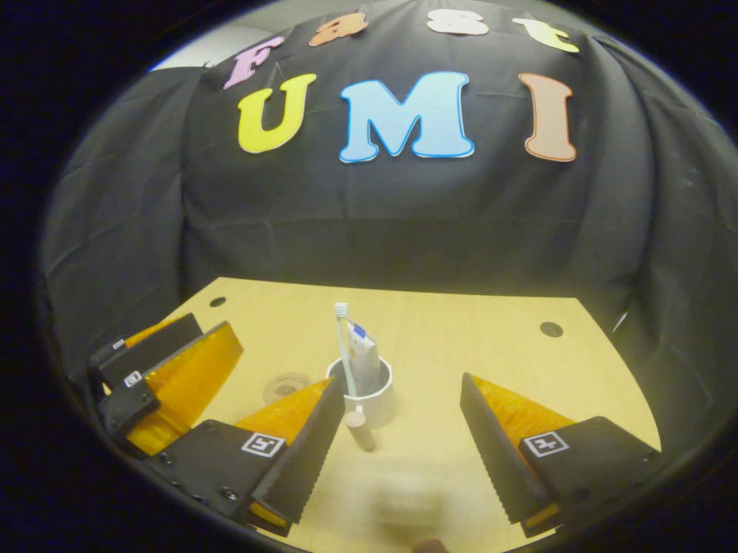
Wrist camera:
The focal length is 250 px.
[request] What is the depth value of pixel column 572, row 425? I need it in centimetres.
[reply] 5.3 centimetres
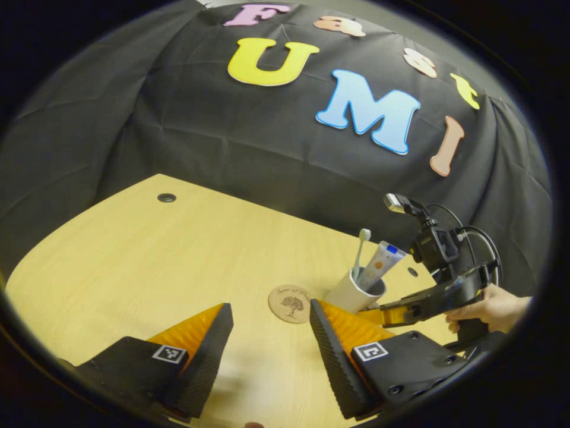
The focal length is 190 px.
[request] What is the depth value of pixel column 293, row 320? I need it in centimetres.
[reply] 28.7 centimetres
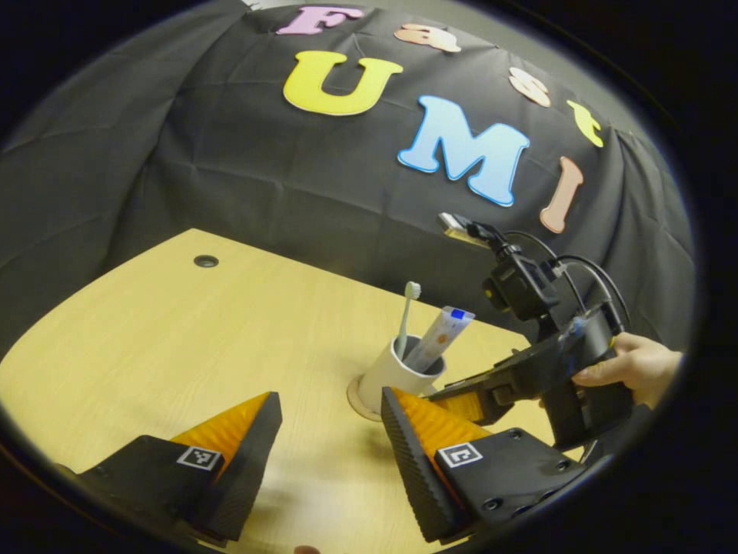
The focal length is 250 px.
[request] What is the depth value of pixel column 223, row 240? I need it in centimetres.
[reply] 64.6 centimetres
